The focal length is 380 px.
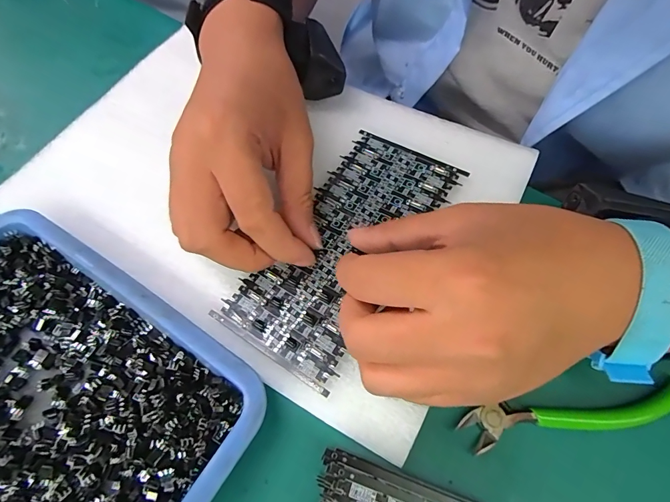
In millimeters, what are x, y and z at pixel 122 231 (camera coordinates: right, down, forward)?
(-142, -13, 256)

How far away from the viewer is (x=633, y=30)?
197 millimetres

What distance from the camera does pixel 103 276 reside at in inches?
8.92

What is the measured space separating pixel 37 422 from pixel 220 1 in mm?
267

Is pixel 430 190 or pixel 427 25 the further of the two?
pixel 427 25

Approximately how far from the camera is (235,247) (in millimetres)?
202

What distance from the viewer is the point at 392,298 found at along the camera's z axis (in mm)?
157

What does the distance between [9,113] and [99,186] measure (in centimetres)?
12.6

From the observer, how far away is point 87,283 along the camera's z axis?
0.761 ft

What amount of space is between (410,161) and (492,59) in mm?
128

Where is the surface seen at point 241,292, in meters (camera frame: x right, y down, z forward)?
(-0.056, 0.025, 0.228)

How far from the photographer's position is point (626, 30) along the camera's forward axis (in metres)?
0.20

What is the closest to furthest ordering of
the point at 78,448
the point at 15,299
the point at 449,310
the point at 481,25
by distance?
1. the point at 449,310
2. the point at 78,448
3. the point at 15,299
4. the point at 481,25

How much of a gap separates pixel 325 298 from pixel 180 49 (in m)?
0.27

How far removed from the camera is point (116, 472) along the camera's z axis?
0.19 m

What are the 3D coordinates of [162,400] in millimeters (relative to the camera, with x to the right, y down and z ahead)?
(-91, 79, 199)

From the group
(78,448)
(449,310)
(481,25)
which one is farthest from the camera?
(481,25)

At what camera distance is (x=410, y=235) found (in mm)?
202

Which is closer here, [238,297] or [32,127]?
[238,297]

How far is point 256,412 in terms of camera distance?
186mm

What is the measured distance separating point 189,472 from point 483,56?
1.155 ft

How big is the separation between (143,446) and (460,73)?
0.36m

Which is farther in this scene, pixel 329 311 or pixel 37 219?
pixel 37 219
